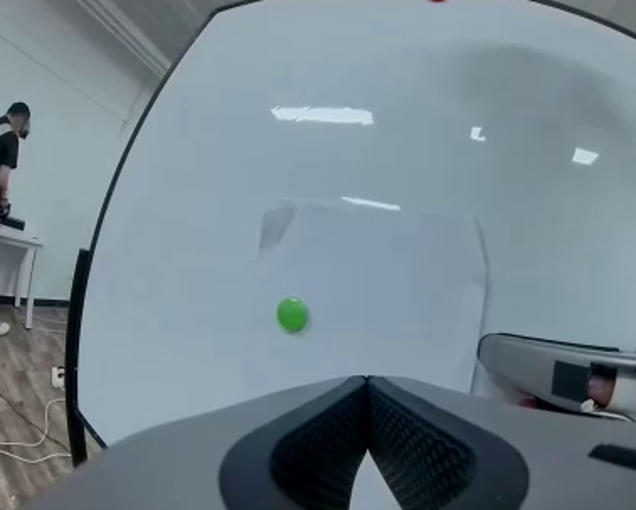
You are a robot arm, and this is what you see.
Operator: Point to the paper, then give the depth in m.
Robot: (x=376, y=276), 0.213 m
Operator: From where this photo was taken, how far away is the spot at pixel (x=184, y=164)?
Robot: 0.336 m
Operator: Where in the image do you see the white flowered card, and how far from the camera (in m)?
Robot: No white flowered card visible
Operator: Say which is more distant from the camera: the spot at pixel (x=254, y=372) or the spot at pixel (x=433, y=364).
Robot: The spot at pixel (x=254, y=372)
